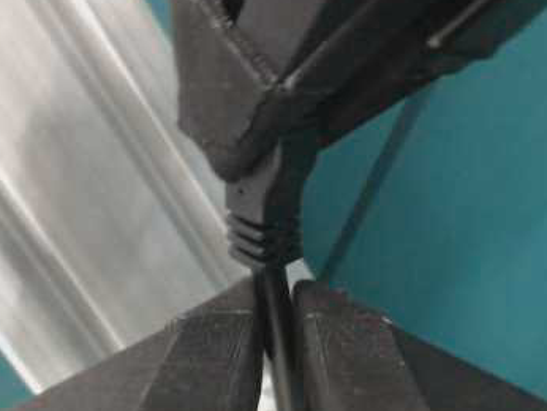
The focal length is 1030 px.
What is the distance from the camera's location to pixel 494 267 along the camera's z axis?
26.3 cm

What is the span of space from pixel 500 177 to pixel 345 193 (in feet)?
0.137

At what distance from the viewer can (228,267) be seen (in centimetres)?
22.4

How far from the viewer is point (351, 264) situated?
0.251m

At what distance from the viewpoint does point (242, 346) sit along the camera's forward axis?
4.84 inches

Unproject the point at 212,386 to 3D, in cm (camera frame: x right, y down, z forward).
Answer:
(-0.6, 1.9, 10.7)

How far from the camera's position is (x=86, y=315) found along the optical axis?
218 mm

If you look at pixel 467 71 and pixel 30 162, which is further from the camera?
pixel 467 71

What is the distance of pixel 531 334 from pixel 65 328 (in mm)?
124

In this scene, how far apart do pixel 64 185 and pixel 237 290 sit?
7.8 cm

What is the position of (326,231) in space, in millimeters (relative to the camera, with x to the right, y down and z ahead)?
(13, 6, 248)

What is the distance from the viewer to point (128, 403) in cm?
10.0

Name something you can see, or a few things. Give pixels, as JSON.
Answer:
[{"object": "thin cable", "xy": [275, 313]}]

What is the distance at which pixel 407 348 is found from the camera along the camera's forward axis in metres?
0.117

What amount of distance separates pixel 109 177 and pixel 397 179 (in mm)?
74

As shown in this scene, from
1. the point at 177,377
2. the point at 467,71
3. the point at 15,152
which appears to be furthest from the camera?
the point at 467,71

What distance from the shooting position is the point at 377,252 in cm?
25.3

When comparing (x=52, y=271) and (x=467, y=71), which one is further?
(x=467, y=71)
